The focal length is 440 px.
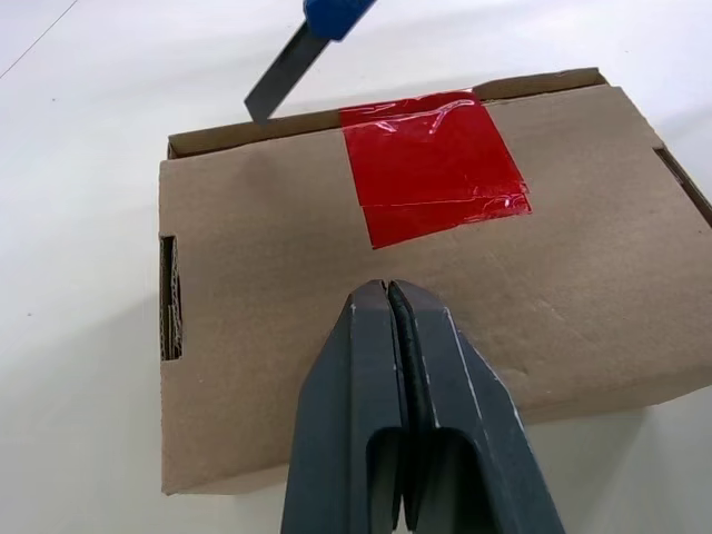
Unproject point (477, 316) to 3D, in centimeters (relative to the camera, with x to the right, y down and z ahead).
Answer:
(2.8, 1.1, 10.0)

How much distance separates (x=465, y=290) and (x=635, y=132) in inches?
2.97

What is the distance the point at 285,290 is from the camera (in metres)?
0.105

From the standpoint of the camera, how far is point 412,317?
79mm

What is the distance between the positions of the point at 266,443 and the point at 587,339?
71mm

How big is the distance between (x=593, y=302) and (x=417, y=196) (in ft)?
0.165

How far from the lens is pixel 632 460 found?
0.128 m

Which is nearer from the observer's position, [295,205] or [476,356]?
[476,356]

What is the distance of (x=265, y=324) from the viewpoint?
0.331 ft

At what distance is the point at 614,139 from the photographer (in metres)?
0.126

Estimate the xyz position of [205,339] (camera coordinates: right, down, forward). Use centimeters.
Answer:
(-3.4, 1.6, 10.0)

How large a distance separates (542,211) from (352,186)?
1.99 inches

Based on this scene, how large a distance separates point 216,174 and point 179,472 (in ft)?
0.256

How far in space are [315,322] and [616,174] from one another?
9.1 cm

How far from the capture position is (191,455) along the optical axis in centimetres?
8.7

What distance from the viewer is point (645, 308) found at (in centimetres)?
9.8

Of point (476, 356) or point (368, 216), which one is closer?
point (476, 356)

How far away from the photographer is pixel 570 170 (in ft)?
0.396

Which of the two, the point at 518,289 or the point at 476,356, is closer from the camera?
the point at 476,356

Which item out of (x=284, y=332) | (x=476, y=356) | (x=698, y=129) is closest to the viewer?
(x=476, y=356)

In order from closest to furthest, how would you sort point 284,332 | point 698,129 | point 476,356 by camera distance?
point 476,356 < point 284,332 < point 698,129

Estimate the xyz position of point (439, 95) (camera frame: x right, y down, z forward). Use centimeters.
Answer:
(2.7, -5.5, 13.8)

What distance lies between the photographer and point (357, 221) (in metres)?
0.115
